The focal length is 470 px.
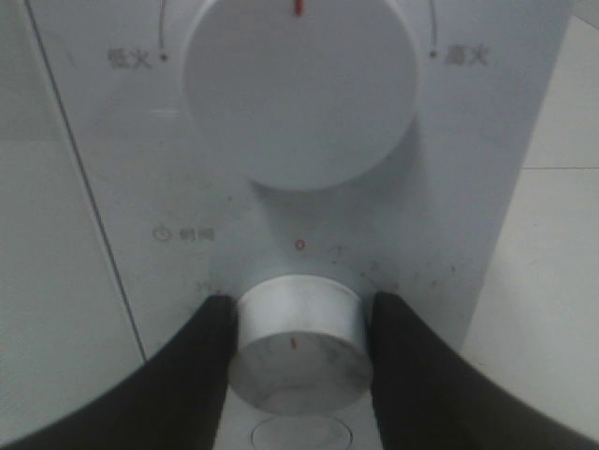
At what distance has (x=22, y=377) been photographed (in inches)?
5.73

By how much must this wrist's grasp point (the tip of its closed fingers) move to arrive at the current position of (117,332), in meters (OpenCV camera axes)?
(-0.051, 0.004, 0.011)

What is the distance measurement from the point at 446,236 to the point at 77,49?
86mm

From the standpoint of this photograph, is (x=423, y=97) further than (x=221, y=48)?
Yes

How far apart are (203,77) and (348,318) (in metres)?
0.067

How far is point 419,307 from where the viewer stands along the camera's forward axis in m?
0.124

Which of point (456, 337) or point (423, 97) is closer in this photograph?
point (423, 97)

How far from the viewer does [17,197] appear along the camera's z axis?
0.105m

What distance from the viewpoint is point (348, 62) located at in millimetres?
69

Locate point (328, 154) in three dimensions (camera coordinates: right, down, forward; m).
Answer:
(0.005, -0.009, 0.078)

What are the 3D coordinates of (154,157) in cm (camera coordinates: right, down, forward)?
(-3.0, -1.0, 9.7)

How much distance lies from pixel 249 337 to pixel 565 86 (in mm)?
562

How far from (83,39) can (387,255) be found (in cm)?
7.8

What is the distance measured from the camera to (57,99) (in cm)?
9.0

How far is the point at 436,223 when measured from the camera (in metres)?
0.107

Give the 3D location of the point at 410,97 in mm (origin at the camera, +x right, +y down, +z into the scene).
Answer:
(17, -17, 72)

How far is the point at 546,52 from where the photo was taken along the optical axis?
0.084 metres

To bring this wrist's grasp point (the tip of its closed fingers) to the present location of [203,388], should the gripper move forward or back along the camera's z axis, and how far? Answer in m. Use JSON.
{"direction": "back", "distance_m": 0.033}

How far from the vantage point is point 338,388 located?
0.117 m

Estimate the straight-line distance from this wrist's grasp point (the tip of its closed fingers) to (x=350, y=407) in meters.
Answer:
0.049

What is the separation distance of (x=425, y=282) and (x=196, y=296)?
0.193ft

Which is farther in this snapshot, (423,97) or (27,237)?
(27,237)

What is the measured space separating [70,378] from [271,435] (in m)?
0.069

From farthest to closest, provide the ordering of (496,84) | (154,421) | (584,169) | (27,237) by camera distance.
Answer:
(584,169) → (27,237) → (496,84) → (154,421)

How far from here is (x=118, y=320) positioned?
5.05 inches

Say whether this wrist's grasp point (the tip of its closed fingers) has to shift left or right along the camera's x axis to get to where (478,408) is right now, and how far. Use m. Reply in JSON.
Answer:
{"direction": "right", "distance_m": 0.027}

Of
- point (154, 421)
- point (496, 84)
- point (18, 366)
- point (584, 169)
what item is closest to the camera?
point (154, 421)
